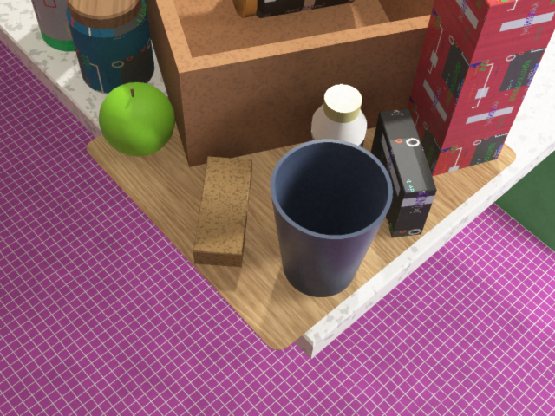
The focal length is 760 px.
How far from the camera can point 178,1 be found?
31.62 inches

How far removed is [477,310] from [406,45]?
2.502 ft

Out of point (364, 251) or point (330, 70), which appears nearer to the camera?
point (364, 251)

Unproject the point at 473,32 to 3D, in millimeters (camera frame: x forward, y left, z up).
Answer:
(553, -144, 129)

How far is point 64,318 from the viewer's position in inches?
49.63

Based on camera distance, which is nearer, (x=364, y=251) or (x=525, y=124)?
(x=364, y=251)

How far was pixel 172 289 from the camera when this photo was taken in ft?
4.251

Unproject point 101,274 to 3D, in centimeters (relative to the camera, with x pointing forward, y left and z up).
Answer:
(130.8, 30.1, -11.3)

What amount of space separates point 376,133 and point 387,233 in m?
0.088

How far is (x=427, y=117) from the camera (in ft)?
2.187

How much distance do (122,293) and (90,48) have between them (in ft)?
2.236

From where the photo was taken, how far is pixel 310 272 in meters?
0.574

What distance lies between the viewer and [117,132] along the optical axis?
648 mm

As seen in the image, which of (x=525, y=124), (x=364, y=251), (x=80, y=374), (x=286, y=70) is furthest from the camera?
(x=80, y=374)

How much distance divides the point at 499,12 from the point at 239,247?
0.267 m

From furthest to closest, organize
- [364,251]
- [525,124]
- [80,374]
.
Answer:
1. [80,374]
2. [525,124]
3. [364,251]

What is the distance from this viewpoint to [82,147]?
145.9 centimetres

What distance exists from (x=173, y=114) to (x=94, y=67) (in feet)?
0.298

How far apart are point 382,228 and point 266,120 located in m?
0.138

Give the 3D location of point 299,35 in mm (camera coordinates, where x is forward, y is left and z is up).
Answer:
(781, -23, 177)

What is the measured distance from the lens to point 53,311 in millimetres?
1267

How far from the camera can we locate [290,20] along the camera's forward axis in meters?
0.793

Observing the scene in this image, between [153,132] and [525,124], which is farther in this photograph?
[525,124]
